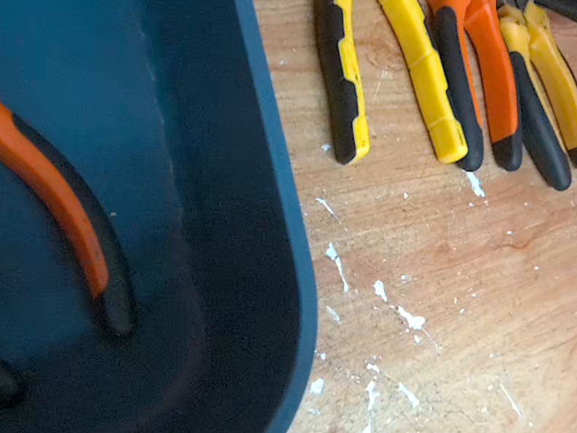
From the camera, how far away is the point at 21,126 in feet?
0.53

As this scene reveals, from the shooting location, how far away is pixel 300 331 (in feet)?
0.42

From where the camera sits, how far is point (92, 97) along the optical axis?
18.9 centimetres

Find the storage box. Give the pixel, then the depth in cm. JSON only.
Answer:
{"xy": [249, 165], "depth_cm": 15.0}

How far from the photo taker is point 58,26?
0.625ft

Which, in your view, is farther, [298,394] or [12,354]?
[12,354]

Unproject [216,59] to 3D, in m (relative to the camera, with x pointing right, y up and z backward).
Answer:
(-0.021, 0.044, -0.160)

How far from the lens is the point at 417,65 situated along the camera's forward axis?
25.8 cm

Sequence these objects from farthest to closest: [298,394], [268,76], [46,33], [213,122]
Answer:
[46,33]
[213,122]
[268,76]
[298,394]

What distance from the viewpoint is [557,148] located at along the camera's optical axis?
285 millimetres

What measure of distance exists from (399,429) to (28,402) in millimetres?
142

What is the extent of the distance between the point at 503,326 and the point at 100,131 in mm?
210

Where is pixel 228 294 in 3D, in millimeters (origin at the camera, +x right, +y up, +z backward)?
(-20, -26, -171)

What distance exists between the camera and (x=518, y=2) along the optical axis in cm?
29.9

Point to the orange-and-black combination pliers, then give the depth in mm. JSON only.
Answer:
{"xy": [481, 38], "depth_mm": 282}

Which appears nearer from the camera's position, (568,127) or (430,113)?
(430,113)

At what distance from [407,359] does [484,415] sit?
0.181ft

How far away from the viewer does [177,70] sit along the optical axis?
7.30 inches

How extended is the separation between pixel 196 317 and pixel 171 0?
103 millimetres
